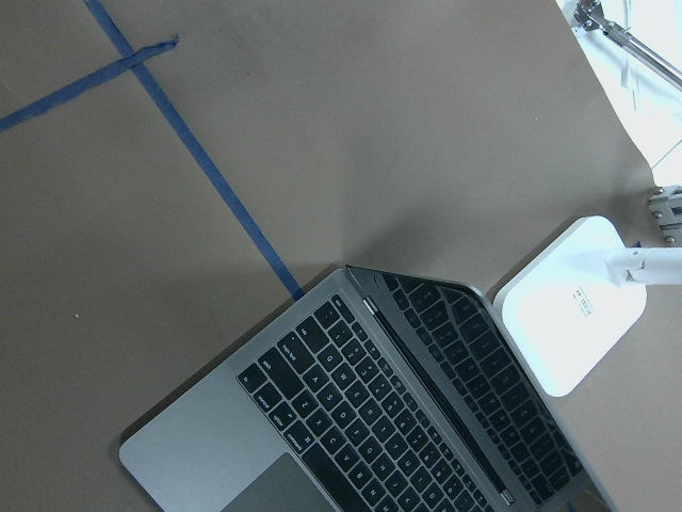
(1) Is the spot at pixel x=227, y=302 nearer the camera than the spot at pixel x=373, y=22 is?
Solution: yes
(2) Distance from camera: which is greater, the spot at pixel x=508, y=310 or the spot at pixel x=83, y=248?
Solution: the spot at pixel x=508, y=310
